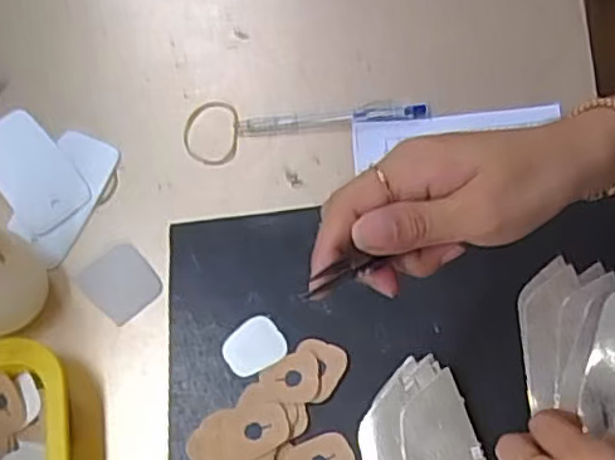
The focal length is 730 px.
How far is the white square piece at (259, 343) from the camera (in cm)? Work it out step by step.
Endpoints: (228, 367), (278, 328)
Actual size ≈ 4.1 cm
Size in pixels = sqrt((278 - 228)^2 + (367 - 328)^2) = 63 px
Distance = focal length * actual size / size in pixels = 730 * 4.1 / 63 = 47.5 cm
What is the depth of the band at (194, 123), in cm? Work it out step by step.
Endpoints: (211, 101), (211, 167)
Actual size ≈ 4.9 cm
Size in pixels = 167 - 101 = 66 px
Distance = focal length * actual size / size in pixels = 730 * 4.9 / 66 = 54.2 cm
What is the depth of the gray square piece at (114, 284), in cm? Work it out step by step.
Endpoints: (93, 305), (148, 261)
Actual size ≈ 4.9 cm
Size in pixels = sqrt((148 - 93)^2 + (305 - 261)^2) = 70 px
Distance = focal length * actual size / size in pixels = 730 * 4.9 / 70 = 51.1 cm
